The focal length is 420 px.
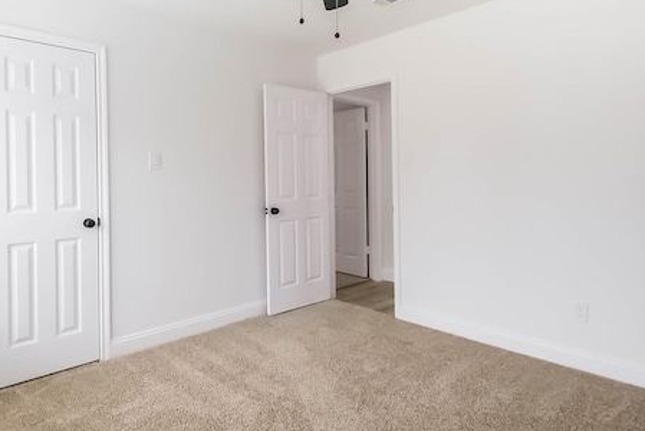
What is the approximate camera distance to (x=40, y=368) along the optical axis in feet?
7.82

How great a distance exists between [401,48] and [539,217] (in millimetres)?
1641

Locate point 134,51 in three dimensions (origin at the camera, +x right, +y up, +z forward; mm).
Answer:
(-1299, 1133, 2664)

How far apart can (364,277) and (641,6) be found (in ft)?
11.4

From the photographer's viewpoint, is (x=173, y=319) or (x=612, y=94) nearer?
(x=612, y=94)

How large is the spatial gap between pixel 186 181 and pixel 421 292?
2031 millimetres

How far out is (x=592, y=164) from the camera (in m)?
2.62

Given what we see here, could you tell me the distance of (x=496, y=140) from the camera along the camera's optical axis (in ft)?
9.77

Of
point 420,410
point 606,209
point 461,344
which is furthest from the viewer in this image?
point 461,344

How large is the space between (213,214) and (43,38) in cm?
163

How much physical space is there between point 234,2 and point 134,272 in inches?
77.1

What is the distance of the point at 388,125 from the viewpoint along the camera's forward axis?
4804mm

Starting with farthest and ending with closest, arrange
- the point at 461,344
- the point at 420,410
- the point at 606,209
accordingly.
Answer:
1. the point at 461,344
2. the point at 606,209
3. the point at 420,410

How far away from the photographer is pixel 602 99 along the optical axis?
2.55 meters

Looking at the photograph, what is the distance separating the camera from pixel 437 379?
254 centimetres

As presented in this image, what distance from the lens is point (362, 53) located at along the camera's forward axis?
11.9ft

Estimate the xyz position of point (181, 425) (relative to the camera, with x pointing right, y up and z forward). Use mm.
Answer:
(-672, -985, 1987)

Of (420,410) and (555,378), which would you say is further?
(555,378)

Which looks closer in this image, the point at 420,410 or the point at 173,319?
the point at 420,410

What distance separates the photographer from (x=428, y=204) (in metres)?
3.35

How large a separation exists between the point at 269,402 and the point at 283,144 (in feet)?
6.89

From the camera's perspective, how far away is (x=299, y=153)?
12.2ft

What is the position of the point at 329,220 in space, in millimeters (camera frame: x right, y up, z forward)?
(51, -38, 4049)
